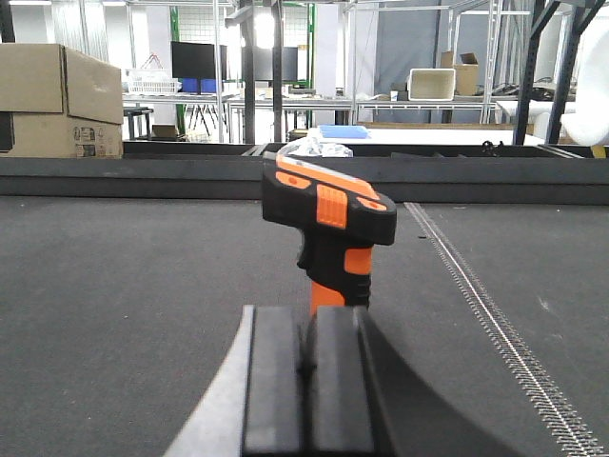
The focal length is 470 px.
**Question:** Depth reading at the scanner gun at column 327, row 223? Roughly is fine.
**Answer:** around 31 cm

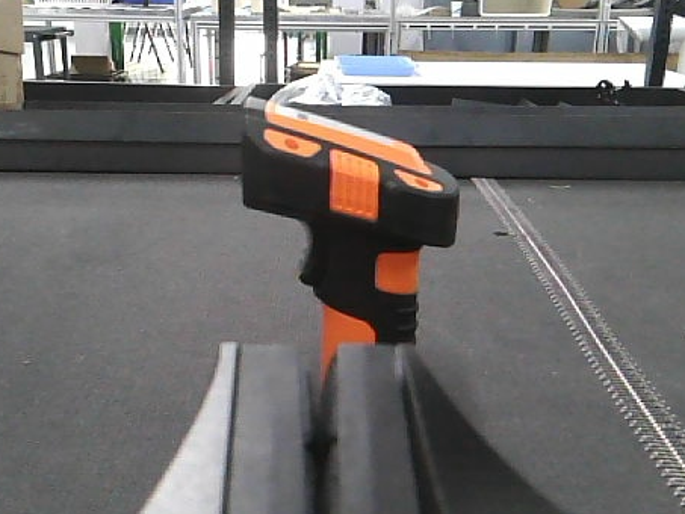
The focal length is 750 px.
**Question:** Depth reading at point column 443, row 408? Roughly is fine.
**Answer:** around 10 cm

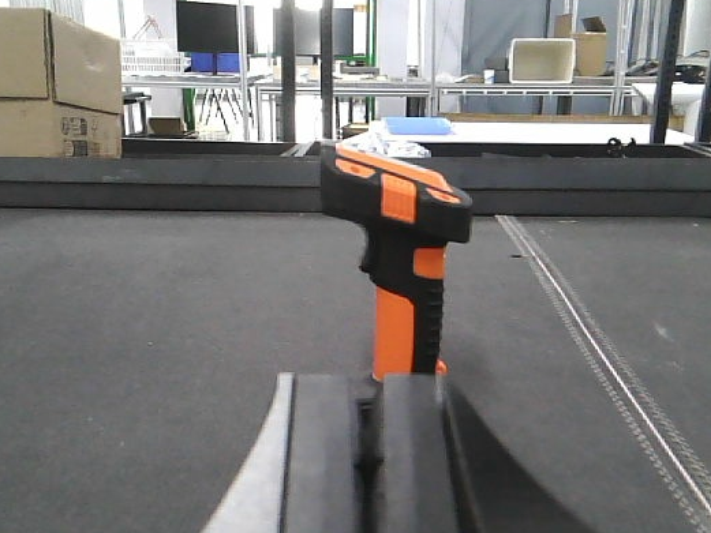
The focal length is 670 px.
**Question:** Depth reading at point column 485, row 326? Roughly is fine.
**Answer:** around 61 cm

